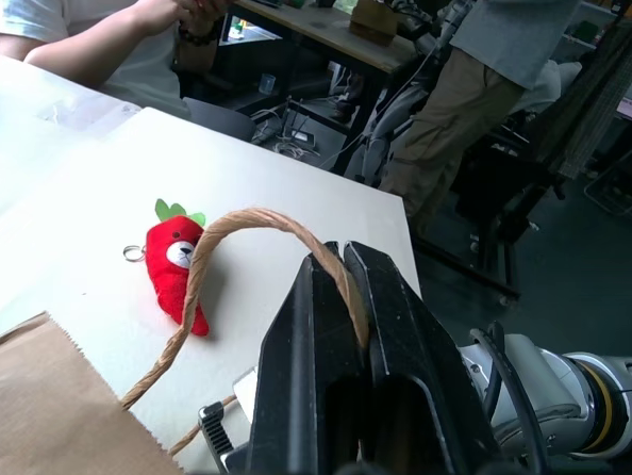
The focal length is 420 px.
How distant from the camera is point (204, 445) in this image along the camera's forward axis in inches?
9.56

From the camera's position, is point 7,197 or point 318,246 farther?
point 7,197

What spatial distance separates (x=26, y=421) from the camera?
0.130 metres

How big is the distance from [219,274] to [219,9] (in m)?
0.574

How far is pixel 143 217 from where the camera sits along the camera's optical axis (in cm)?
38.8

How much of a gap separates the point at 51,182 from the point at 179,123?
214 millimetres

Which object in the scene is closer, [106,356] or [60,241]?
[106,356]

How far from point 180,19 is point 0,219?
0.526 meters

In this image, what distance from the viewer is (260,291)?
0.364 metres

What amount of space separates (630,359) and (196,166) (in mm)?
443

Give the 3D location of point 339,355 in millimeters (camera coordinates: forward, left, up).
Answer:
(62, -4, -17)

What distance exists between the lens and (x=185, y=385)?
0.272 metres

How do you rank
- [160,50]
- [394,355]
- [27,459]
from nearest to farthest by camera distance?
[394,355], [27,459], [160,50]

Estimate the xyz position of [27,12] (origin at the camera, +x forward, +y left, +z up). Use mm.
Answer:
(645, 454, 354)

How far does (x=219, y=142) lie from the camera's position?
552 millimetres

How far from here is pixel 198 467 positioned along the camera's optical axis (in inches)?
9.11

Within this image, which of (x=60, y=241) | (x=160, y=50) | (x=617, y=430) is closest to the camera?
(x=617, y=430)

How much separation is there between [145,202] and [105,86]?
46.4 centimetres

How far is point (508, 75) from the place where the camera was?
3.915 feet

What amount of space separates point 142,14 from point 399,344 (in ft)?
2.615

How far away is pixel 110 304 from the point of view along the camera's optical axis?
0.993 ft

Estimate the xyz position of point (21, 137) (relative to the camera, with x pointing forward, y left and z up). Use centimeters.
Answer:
(41.8, 29.9, 10.1)

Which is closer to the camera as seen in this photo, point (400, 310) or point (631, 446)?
point (400, 310)
